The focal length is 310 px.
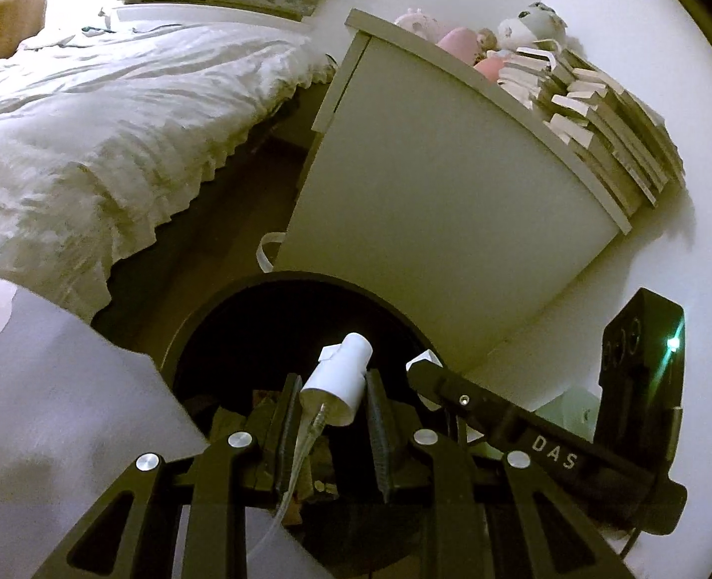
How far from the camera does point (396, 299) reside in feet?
1.929

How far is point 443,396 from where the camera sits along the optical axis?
0.471 ft

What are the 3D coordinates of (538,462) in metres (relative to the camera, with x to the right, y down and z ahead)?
(0.068, 0.060, 0.083)

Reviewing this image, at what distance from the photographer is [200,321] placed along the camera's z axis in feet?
0.702

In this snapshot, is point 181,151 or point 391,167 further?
point 181,151

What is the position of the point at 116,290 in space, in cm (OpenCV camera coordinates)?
(-36.9, -0.3, 36.9)

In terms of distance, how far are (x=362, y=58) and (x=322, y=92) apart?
1155mm

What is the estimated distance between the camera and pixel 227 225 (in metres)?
0.983

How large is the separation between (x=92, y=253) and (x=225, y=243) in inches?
25.72

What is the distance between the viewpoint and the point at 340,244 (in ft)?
1.639

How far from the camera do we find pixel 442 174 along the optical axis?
1.322ft

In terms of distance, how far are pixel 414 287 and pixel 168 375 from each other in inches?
17.98

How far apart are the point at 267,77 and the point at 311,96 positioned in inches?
20.35

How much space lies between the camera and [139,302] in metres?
0.485

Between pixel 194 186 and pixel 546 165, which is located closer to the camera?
pixel 546 165

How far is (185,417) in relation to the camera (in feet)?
0.403

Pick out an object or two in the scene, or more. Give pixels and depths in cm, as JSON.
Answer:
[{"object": "open black trash bin", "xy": [221, 313], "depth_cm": 23.9}, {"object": "white cabinet", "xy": [430, 213], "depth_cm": 45.0}]

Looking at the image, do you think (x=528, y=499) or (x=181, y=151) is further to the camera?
(x=181, y=151)
